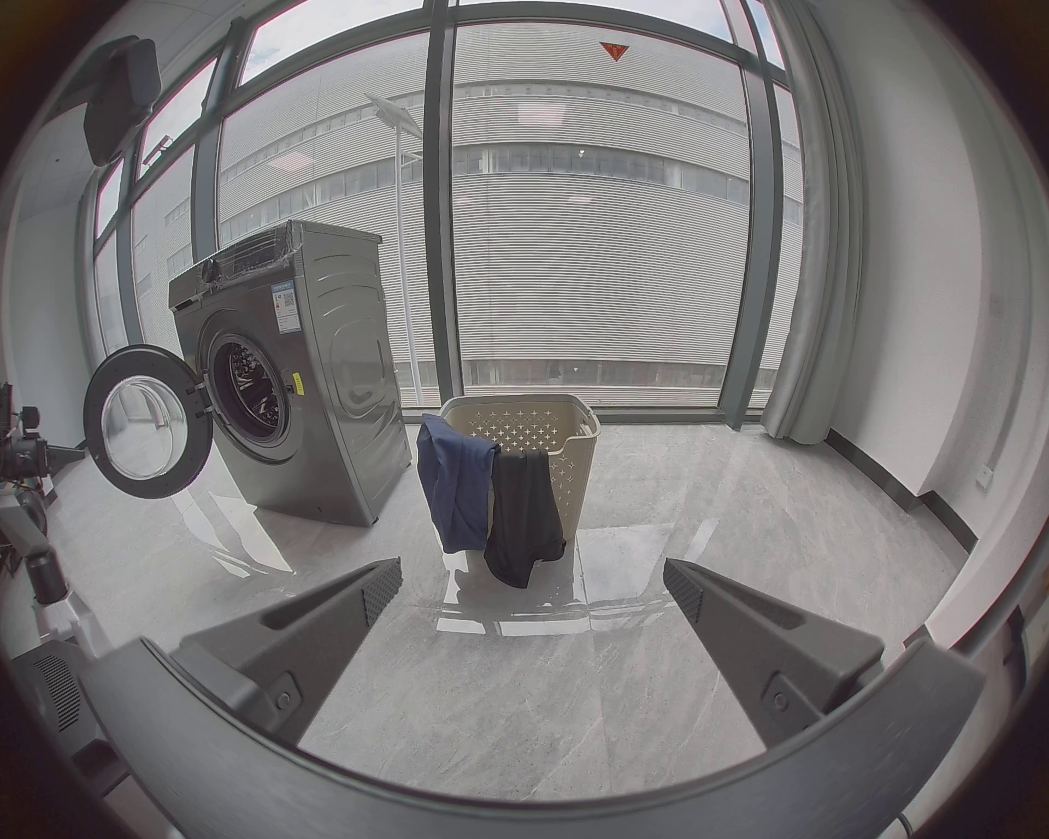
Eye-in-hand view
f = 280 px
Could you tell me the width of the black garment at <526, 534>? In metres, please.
0.153 metres

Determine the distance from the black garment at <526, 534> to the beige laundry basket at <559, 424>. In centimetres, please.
34.2 centimetres

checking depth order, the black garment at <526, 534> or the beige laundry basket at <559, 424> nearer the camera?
the black garment

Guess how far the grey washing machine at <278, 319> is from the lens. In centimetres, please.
47.7 centimetres

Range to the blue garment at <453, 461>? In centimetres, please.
54.1 centimetres

